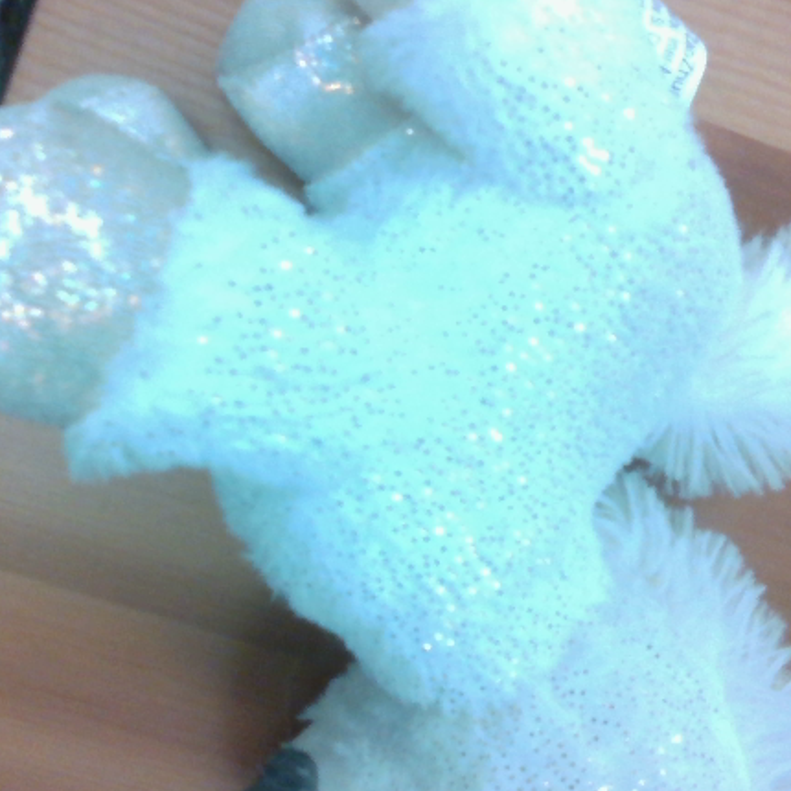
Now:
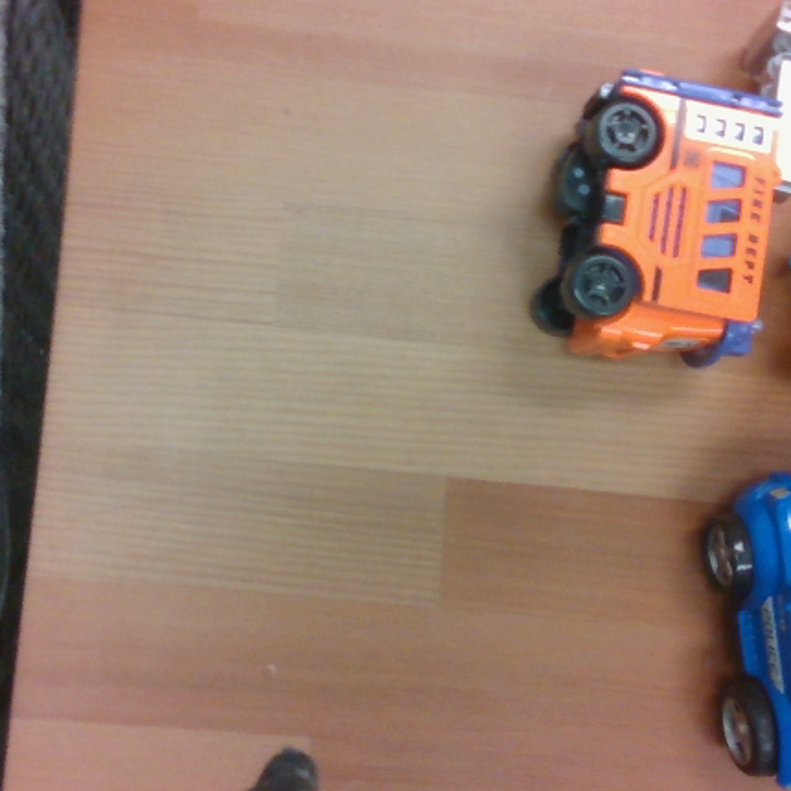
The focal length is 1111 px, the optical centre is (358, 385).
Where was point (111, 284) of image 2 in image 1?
out of view
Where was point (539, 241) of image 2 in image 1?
out of view
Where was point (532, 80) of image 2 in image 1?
out of view
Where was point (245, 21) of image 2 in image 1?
out of view
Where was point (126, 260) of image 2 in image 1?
out of view
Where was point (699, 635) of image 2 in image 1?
out of view
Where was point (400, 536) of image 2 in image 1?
hidden
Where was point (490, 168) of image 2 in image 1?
out of view
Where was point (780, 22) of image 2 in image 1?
out of view
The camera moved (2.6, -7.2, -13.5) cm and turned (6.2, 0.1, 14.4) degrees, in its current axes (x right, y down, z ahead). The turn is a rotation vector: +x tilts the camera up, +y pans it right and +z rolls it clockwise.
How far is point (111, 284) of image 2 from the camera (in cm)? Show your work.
Match in image 1: out of view, so can't triangulate
Estimated depth ≈ 35.7 cm
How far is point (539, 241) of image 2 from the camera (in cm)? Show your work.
Match in image 1: out of view, so can't triangulate
Estimated depth ≈ 37.3 cm
